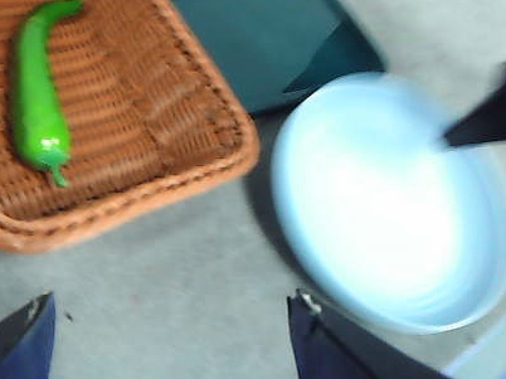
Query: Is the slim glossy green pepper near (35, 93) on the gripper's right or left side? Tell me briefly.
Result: Pretty sure it's left.
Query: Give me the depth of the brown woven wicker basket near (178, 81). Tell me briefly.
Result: Roughly 0.390 metres.
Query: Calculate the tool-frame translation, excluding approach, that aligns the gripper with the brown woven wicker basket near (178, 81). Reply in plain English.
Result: 0.003 metres to the right and 0.008 metres up in the gripper's frame.
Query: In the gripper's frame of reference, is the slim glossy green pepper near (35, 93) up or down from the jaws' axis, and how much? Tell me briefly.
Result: Around 0.008 metres up, I think.
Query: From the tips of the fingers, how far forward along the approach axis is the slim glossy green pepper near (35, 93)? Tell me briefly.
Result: The slim glossy green pepper near (35, 93): 0.227 metres.
